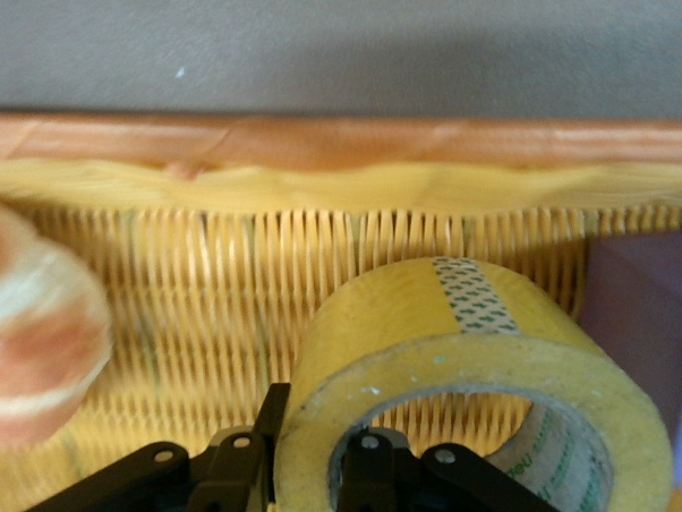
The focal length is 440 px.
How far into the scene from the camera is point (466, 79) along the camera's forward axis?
0.154 meters

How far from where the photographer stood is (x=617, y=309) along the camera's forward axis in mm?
150

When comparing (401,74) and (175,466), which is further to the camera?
(401,74)

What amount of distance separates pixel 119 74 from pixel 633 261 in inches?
7.38

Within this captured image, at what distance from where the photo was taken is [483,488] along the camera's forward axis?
0.098 meters

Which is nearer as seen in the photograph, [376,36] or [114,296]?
[376,36]

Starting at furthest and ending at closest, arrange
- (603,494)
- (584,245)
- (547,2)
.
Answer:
(584,245), (547,2), (603,494)

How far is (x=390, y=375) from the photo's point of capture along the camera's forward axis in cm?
10.7

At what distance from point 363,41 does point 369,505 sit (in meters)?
0.138

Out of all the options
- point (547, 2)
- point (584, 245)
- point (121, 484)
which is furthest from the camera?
point (584, 245)

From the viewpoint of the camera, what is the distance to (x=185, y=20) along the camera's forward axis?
14.7 cm

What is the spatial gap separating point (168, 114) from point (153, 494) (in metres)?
0.123

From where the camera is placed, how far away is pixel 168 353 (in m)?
0.189

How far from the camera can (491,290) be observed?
12.7cm

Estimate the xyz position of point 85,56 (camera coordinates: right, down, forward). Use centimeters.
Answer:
(-8.8, -6.9, 15.1)

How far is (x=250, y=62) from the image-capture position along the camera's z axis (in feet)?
0.499

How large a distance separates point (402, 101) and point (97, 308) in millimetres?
131

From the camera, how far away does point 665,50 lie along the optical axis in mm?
151

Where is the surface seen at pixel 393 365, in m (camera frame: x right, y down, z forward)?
(0.013, 0.026, 0.106)

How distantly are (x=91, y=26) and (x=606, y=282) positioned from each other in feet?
0.656

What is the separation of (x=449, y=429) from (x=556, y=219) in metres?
0.106

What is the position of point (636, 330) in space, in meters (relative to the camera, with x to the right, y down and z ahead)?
(0.096, 0.024, 0.141)

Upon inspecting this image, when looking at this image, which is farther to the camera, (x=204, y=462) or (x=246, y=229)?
(x=246, y=229)
